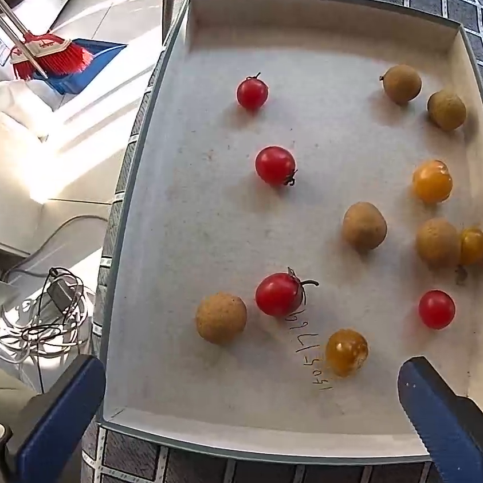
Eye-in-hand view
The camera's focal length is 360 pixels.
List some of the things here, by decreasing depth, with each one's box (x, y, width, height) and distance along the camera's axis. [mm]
- red cherry tomato: [236, 74, 33, 38]; 204 mm
- brown round fruit: [380, 64, 42, 41]; 196 mm
- brown round fruit: [427, 90, 40, 42]; 192 mm
- red cherry tomato: [255, 146, 41, 40]; 189 mm
- brown round fruit: [413, 160, 40, 44]; 181 mm
- brown round fruit: [341, 202, 46, 50]; 177 mm
- red cherry tomato: [255, 269, 63, 48]; 174 mm
- brown round fruit: [415, 218, 46, 51]; 173 mm
- red cherry tomato: [418, 290, 37, 39]; 171 mm
- brown round fruit: [195, 292, 52, 52]; 171 mm
- brown round fruit: [325, 329, 43, 48]; 170 mm

